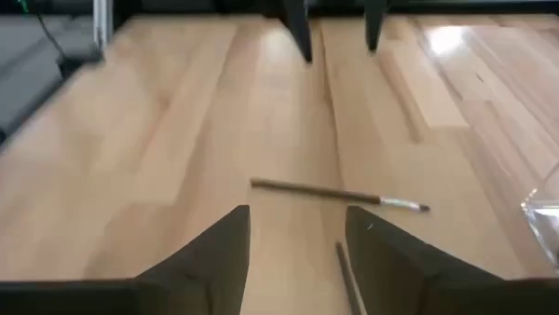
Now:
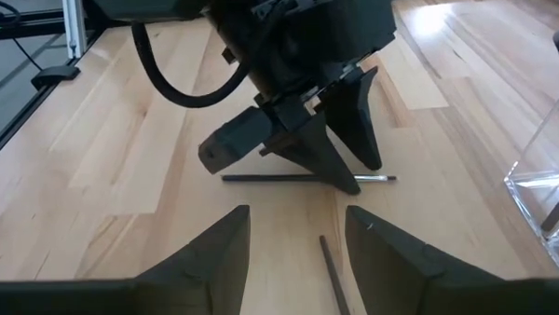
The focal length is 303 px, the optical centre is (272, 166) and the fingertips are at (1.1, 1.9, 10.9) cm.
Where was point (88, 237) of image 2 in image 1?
[106, 221]
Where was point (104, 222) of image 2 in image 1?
[123, 208]
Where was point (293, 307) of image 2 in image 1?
[306, 310]
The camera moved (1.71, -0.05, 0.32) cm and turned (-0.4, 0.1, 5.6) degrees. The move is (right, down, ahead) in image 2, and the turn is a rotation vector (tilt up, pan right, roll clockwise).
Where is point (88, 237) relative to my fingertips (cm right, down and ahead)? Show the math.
Match in image 1: (106, 221)
Lens distortion: small
Corrected for the turn = (106, 221) rotated by (0.4, -0.1, -5.6) degrees = (112, 235)
Shift in x = 112 - 88 = 24 px
Pixels from centre = 112 - 272 = -160 px
Depth = (focal length × move right - pixels from centre × move ahead) / shift = (303 × 1.71 - (-160) × 0.32) / 24 = (518.13 - (-51.2)) / 24 = 569.33 / 24 = 23.7 cm
Right of the camera ≈ -14.6 cm
Down from the camera ≈ 5.5 cm
From the fingertips = (right, down, depth) - fingertips = (-14.6, 5.5, 23.7) - (1.1, 1.9, 10.9) = (-15.7, 3.6, 12.8) cm
Between the fingers? no
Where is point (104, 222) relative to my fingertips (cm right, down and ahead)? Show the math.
Match in image 1: (123, 208)
Lens distortion: small
Corrected for the turn = (123, 208) rotated by (0.4, -0.1, -5.6) degrees = (127, 220)
Shift in x = 127 - 104 = 23 px
Pixels from centre = 127 - 272 = -145 px
Depth = (focal length × move right - pixels from centre × move ahead) / shift = (303 × 1.71 - (-145) × 0.32) / 23 = (518.13 - (-46.4)) / 23 = 564.53 / 23 = 24.5 cm
Right of the camera = (x - centre x) × depth / focal length = (104 - 272) × 24.5 / 303 = -13.6 cm
Down from the camera = (y - centre y) × depth / focal length = (222 - 166) × 24.5 / 303 = 4.5 cm
From the fingertips = (right, down, depth) - fingertips = (-13.6, 4.5, 24.5) - (1.1, 1.9, 10.9) = (-14.7, 2.6, 13.6) cm
Between the fingers? no
